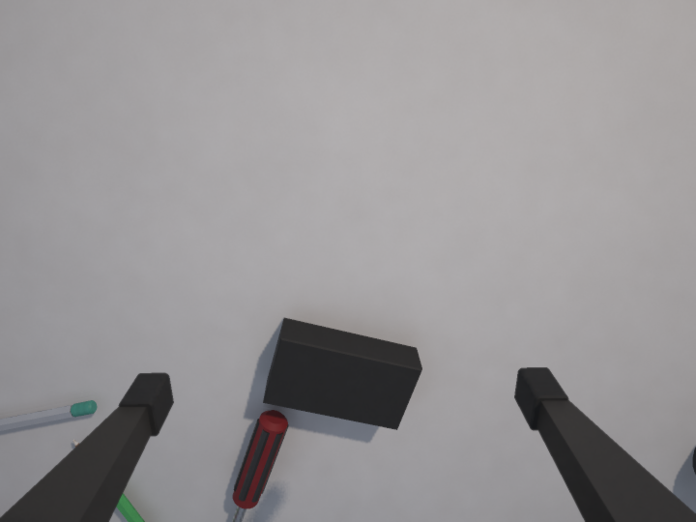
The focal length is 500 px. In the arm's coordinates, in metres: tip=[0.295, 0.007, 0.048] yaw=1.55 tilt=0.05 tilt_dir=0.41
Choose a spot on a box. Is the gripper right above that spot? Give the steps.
Box: pixel (341, 374)
Going straight down, the gripper lands at: (337, 229)
Offset right in the picture ≈ 0.001 m
Offset up in the picture ≈ -0.077 m
Picture right, in the arm's axes = (cos(yaw), sin(yaw)) = (cos(1.55), sin(1.55)) = (0.021, 1.000)
Picture up, in the arm's axes = (-sin(yaw), cos(yaw)) = (-1.000, 0.021)
Move = offset right * picture right + offset up * picture up = 0.001 * (0.021, 1.000) + (-0.077) * (-1.000, 0.021) = (0.077, -0.001) m
Target = tip + move = (0.295, 0.007) + (0.077, -0.001) = (0.372, 0.006) m
Length of the move = sqrt(0.077^2 + (-0.001)^2) = 0.077 m
Lined up (within 0.02 m)? 0.077 >= 0.02, so no
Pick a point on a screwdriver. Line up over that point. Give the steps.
Screwdriver: pixel (258, 461)
Going straight down, the gripper lands at: (337, 229)
Offset right in the picture ≈ -0.051 m
Offset up in the picture ≈ -0.143 m
Picture right, in the arm's axes = (cos(yaw), sin(yaw)) = (cos(1.55), sin(1.55)) = (0.021, 1.000)
Picture up, in the arm's axes = (-sin(yaw), cos(yaw)) = (-1.000, 0.021)
Move = offset right * picture right + offset up * picture up = -0.051 * (0.021, 1.000) + (-0.143) * (-1.000, 0.021) = (0.142, -0.054) m
Target = tip + move = (0.295, 0.007) + (0.142, -0.054) = (0.437, -0.047) m
Length of the move = sqrt(0.142^2 + (-0.054)^2) = 0.152 m
Lined up to begin with (within 0.02 m)? 0.152 >= 0.02, so no
